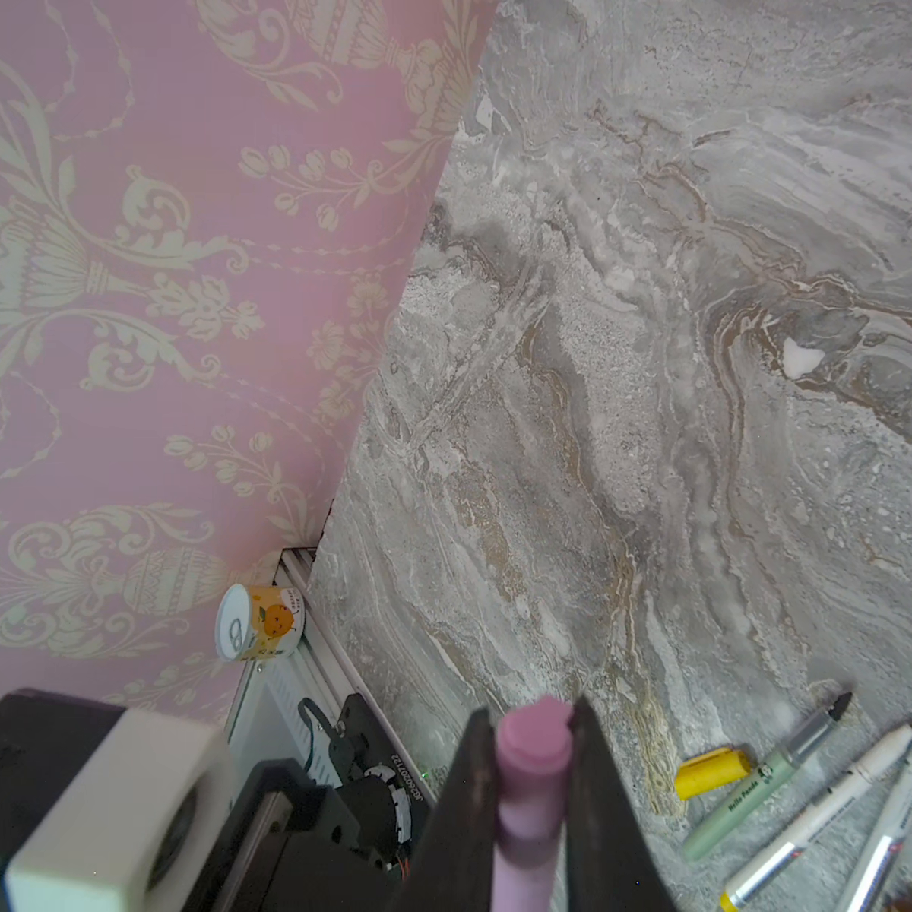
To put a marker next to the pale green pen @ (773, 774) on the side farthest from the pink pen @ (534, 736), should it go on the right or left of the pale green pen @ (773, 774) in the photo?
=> right
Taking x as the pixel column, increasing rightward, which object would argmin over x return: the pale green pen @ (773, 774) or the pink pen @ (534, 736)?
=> the pink pen
